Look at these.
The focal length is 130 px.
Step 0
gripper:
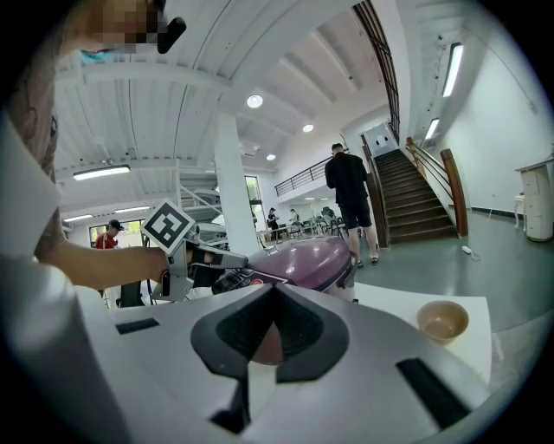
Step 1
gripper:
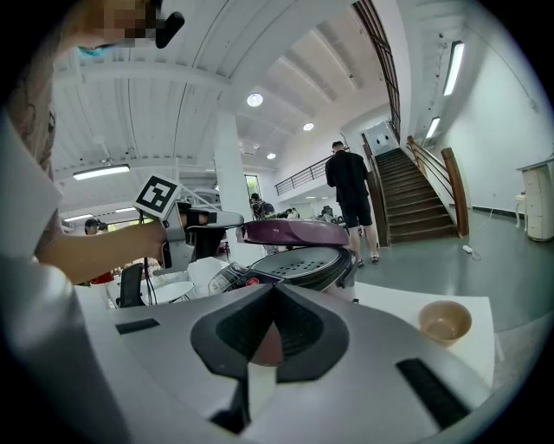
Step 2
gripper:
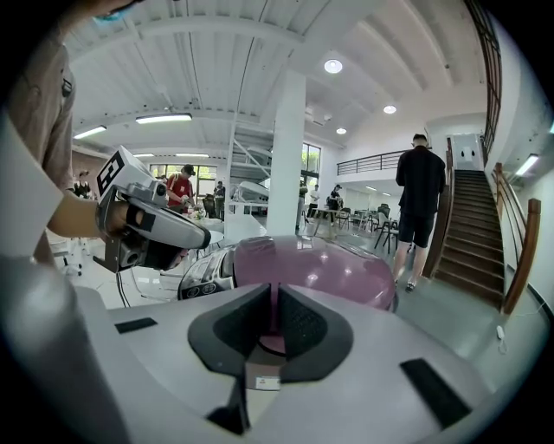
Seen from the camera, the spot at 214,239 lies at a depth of 1.25 metres.
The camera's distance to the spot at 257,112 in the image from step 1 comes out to 4.89 metres.
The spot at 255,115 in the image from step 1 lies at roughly 5.07 metres from the camera.
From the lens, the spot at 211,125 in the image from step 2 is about 2.84 metres away.
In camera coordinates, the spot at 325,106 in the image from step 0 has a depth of 5.18 metres.
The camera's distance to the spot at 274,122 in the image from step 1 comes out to 5.85 metres.
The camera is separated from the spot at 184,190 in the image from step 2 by 1.89 metres.
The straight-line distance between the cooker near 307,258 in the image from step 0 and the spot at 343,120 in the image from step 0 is 7.76 metres.
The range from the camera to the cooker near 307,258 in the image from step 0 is 0.24 metres.
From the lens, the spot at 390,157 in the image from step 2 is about 4.52 metres away.
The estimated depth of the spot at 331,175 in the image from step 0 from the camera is 1.63 metres.
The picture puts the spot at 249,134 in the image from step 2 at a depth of 1.39 metres.
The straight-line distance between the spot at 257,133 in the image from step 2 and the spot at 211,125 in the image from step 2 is 2.57 metres.
